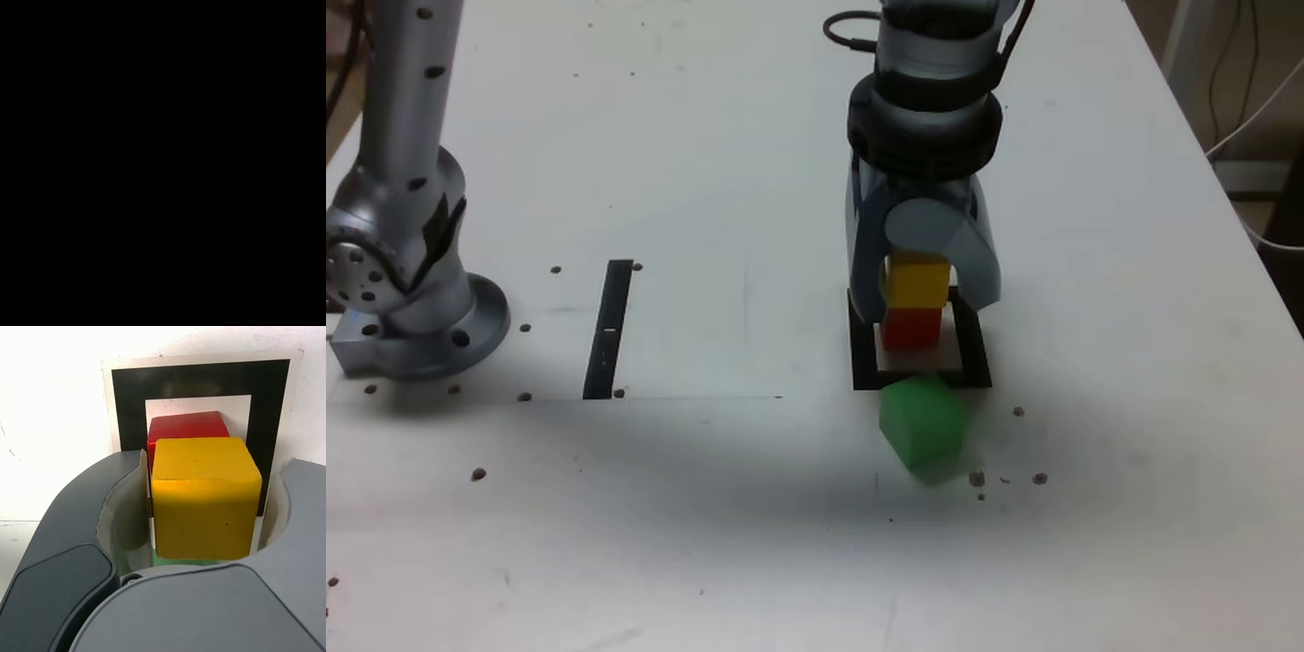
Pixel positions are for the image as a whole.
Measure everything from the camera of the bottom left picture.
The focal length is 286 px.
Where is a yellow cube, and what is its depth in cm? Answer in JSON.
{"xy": [205, 495], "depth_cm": 10.2}
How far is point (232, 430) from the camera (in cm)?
17.5
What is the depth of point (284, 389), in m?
0.159
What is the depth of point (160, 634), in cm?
5.1
